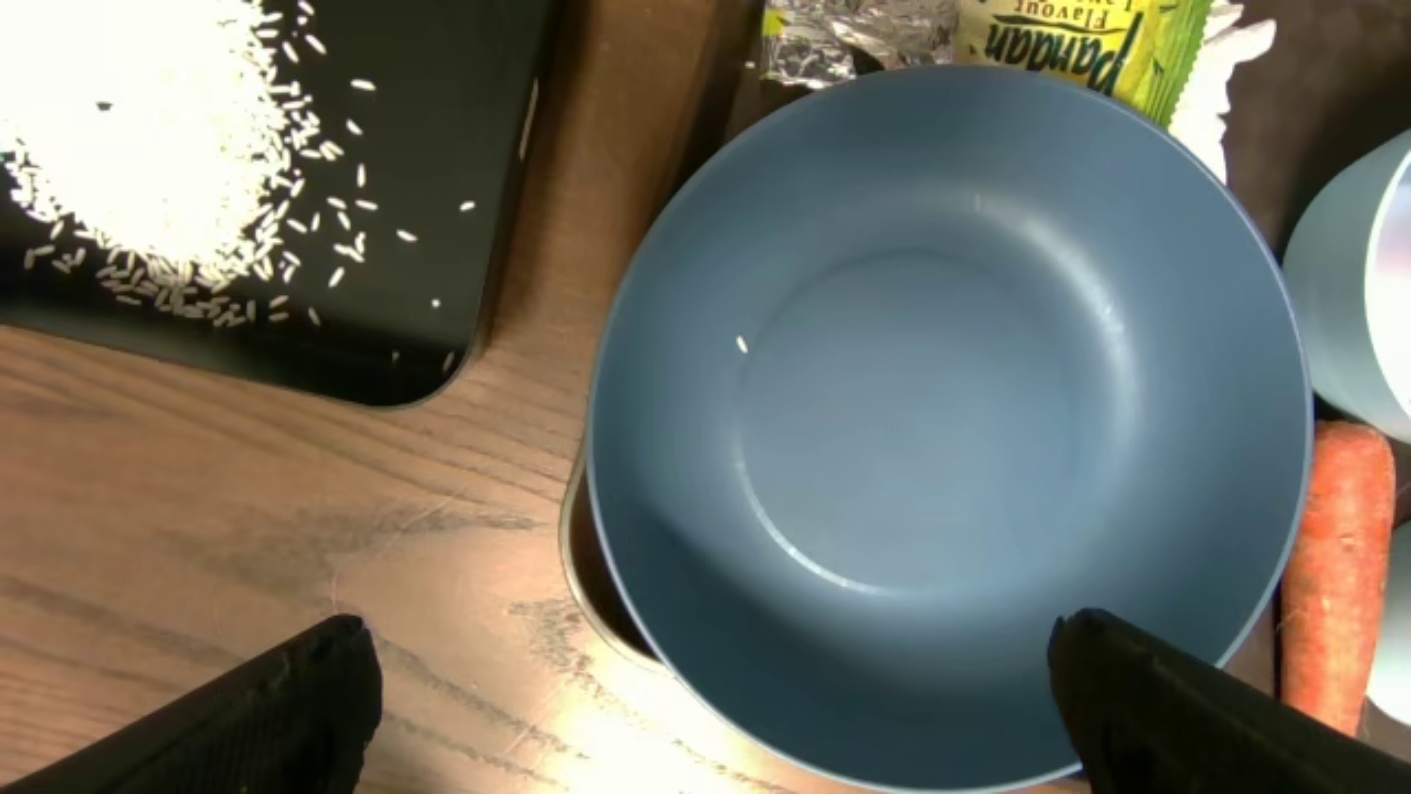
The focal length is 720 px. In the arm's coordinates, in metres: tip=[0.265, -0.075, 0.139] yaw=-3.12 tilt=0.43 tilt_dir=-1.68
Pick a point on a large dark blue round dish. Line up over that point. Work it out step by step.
Large dark blue round dish: at (953, 411)
Spot straight below the gripper: (682, 490)
Offset right in the image: about 0.092 m
Offset up in the image: about 0.025 m
Image right, in the arm's axes = (cos(yaw), sin(yaw)) = (cos(-3.12), sin(-3.12)) = (-1.000, -0.022)
Image up, in the arm's axes = (-sin(yaw), cos(yaw)) = (0.022, -1.000)
Move = offset right * image right + offset up * image up = 0.092 * (-1.000, -0.022) + 0.025 * (0.022, -1.000) = (-0.091, -0.027) m
Target = tip + move = (0.265, -0.075) + (-0.091, -0.027) = (0.174, -0.102) m
Distance to move = sqrt((-0.091)^2 + (-0.027)^2) = 0.095 m
Lined up already (within 0.02 m)? 0.095 >= 0.02, so no
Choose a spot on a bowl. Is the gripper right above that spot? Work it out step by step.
Bowl: at (1350, 243)
Spot straight below the gripper: (682, 490)
Offset right in the image: about 0.194 m
Offset up in the image: about 0.077 m
Image right, in the arm's axes = (cos(yaw), sin(yaw)) = (cos(-3.12), sin(-3.12)) = (-1.000, -0.022)
Image up, in the arm's axes = (-sin(yaw), cos(yaw)) = (0.022, -1.000)
Move = offset right * image right + offset up * image up = 0.194 * (-1.000, -0.022) + 0.077 * (0.022, -1.000) = (-0.192, -0.081) m
Target = tip + move = (0.265, -0.075) + (-0.192, -0.081) = (0.073, -0.156) m
Distance to move = sqrt((-0.192)^2 + (-0.081)^2) = 0.208 m
Lined up (within 0.02 m)? 0.208 >= 0.02, so no
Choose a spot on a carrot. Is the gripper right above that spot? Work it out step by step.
Carrot: at (1334, 576)
Spot straight below the gripper: (682, 490)
Offset right in the image: about 0.208 m
Offset up in the image: about -0.026 m
Image right, in the arm's axes = (cos(yaw), sin(yaw)) = (cos(-3.12), sin(-3.12)) = (-1.000, -0.022)
Image up, in the arm's axes = (-sin(yaw), cos(yaw)) = (0.022, -1.000)
Move = offset right * image right + offset up * image up = 0.208 * (-1.000, -0.022) + (-0.026) * (0.022, -1.000) = (-0.209, 0.021) m
Target = tip + move = (0.265, -0.075) + (-0.209, 0.021) = (0.056, -0.054) m
Distance to move = sqrt((-0.209)^2 + 0.021^2) = 0.210 m
Lined up (within 0.02 m)? 0.210 >= 0.02, so no
